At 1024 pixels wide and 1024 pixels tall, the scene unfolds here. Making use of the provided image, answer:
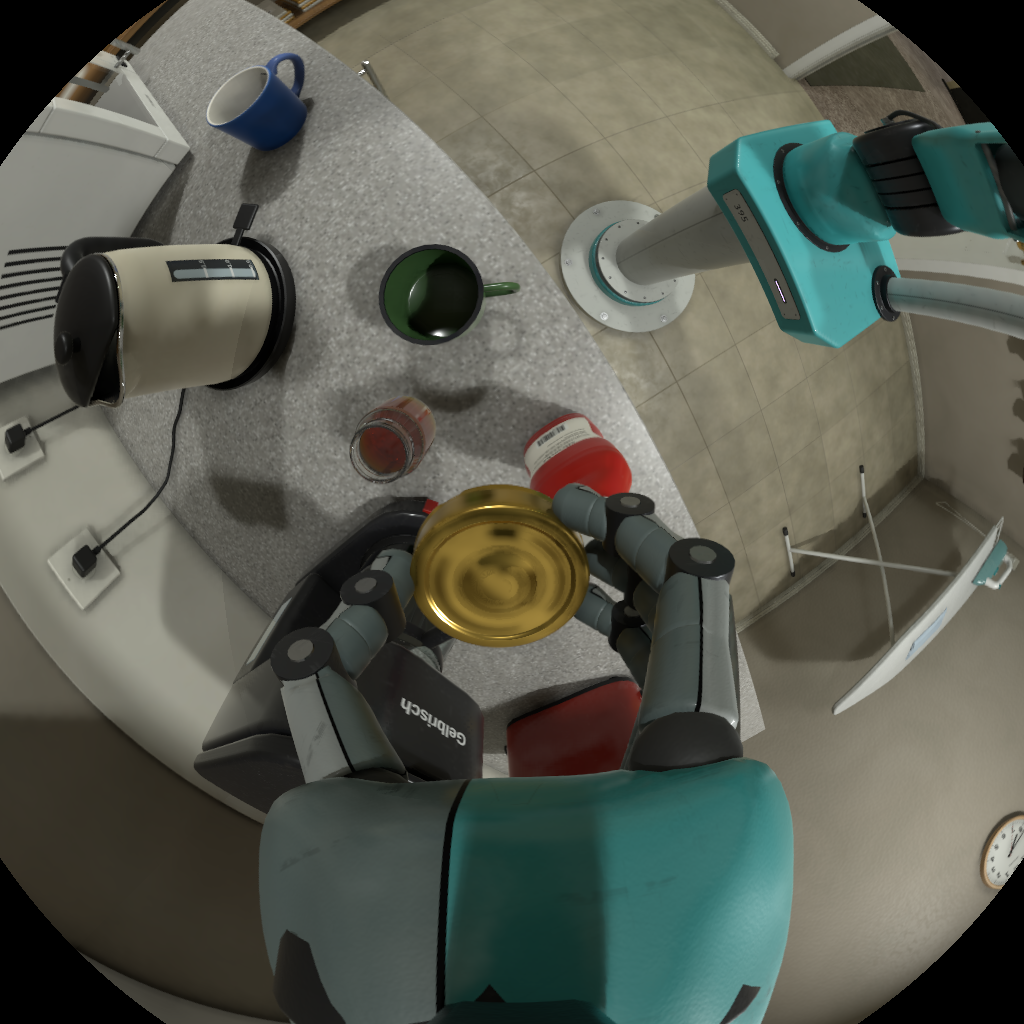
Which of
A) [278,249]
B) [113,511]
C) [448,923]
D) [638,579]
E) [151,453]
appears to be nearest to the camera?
[448,923]

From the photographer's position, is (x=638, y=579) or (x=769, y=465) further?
(x=769, y=465)

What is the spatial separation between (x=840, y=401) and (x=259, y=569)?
7.118 feet

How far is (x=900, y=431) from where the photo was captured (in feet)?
4.181

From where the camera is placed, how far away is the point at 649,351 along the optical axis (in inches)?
46.25

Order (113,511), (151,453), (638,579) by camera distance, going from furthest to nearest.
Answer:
(151,453), (113,511), (638,579)

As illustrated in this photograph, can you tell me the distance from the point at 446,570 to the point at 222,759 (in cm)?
24.3

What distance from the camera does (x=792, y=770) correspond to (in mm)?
1022

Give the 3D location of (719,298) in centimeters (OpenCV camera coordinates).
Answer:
(76.6, -78.8, 106.9)

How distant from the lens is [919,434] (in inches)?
49.21

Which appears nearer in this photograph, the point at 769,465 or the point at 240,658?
the point at 240,658

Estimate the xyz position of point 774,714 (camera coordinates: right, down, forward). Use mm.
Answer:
(1262, 973, 1291)

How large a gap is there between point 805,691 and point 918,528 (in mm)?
1233

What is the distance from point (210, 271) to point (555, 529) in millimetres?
345

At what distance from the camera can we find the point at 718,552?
70mm

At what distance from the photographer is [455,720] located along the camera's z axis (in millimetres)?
239

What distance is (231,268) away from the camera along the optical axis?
0.703 ft

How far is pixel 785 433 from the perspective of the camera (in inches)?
51.51

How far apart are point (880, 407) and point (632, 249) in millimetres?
1699

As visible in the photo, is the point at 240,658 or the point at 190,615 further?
the point at 240,658

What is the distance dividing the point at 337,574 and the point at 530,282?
0.397 meters

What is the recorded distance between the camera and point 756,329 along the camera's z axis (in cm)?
111.3

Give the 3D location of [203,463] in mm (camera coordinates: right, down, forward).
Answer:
(-423, -66, 385)
